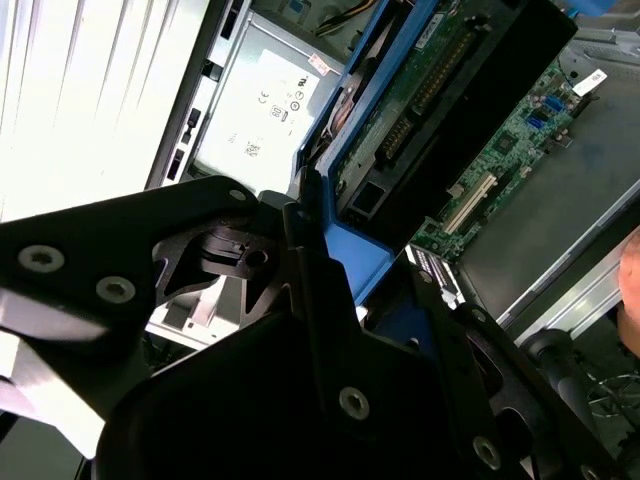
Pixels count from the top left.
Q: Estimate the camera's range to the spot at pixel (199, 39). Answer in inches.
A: 9.9 in
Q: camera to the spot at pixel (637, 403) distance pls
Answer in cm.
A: 172.2 cm
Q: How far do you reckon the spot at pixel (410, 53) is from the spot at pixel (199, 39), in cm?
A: 17.2 cm
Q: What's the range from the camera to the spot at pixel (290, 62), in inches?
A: 10.7 in
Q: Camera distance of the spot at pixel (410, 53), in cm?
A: 13.5 cm
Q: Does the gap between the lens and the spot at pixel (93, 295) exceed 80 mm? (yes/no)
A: No
